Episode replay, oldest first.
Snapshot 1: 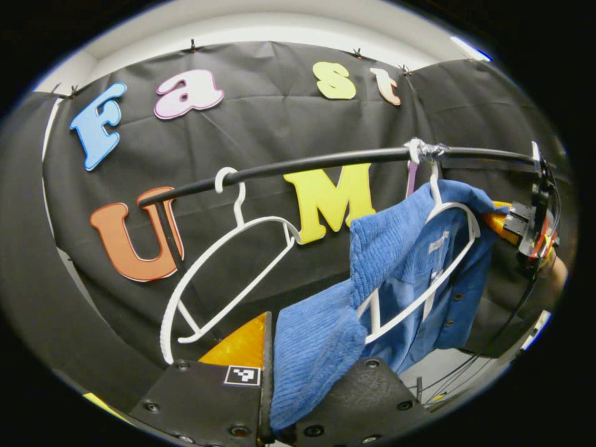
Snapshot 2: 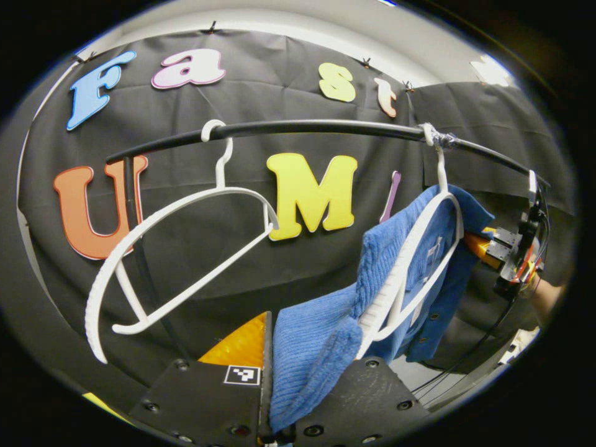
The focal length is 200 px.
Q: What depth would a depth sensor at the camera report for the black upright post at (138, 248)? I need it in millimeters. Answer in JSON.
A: {"result_mm": 220}
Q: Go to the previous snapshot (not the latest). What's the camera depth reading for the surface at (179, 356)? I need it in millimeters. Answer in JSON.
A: {"result_mm": 512}
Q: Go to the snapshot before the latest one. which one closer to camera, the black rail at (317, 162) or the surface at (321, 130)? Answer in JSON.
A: {"result": "black rail at (317, 162)"}
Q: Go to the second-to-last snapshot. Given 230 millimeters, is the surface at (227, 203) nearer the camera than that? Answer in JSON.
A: {"result": false}
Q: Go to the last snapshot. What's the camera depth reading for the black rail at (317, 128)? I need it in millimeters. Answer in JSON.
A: {"result_mm": 176}
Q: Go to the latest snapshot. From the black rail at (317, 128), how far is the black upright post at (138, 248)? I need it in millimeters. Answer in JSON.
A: {"result_mm": 298}
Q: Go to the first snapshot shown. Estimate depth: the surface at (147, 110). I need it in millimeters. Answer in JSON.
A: {"result_mm": 355}
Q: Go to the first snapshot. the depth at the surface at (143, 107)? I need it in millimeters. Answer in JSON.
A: {"result_mm": 345}
